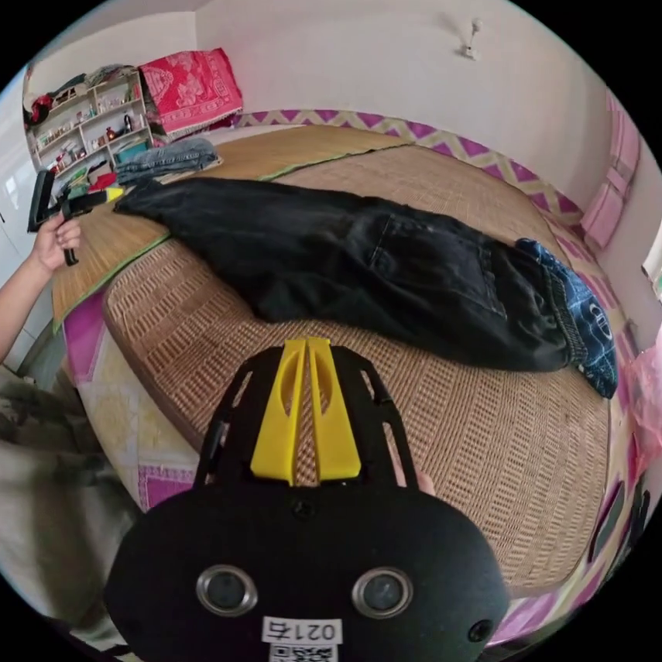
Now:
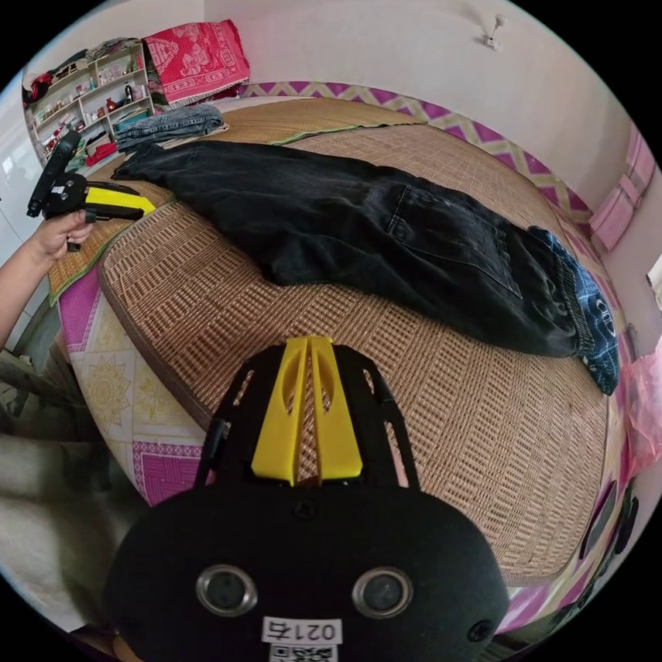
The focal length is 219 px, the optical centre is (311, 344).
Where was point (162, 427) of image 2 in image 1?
[165, 454]
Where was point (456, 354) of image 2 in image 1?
[440, 379]
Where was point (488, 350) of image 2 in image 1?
[474, 372]
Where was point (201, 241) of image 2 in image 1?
[197, 280]
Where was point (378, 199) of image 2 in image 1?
[362, 232]
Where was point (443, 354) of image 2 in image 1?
[426, 380]
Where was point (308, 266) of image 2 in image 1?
[295, 304]
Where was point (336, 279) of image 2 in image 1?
[321, 315]
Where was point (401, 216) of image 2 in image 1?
[384, 247]
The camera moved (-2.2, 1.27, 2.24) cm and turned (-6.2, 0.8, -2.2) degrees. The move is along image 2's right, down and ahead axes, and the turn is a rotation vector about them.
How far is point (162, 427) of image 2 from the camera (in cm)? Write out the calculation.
In image 1: (165, 454)
Lens distortion: too large to triangulate
Estimated depth ≈ 22.5 cm
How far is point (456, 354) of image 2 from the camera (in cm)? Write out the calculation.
In image 1: (440, 379)
Lens distortion: too large to triangulate
Estimated depth ≈ 27.0 cm
